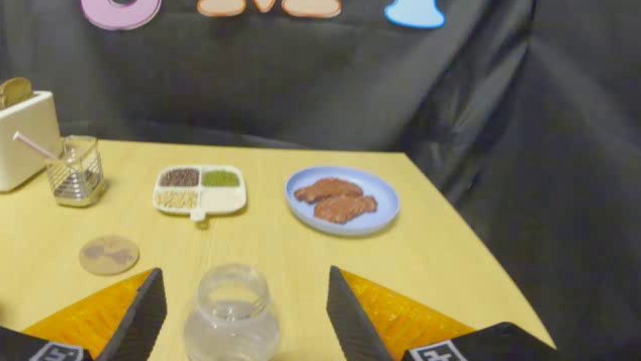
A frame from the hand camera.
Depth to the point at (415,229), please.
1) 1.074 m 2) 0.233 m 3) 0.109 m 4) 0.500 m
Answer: 4
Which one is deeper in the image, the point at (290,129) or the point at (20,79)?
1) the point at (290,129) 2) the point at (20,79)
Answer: 1
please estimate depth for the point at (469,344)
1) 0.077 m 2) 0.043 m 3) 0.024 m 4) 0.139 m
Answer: 1
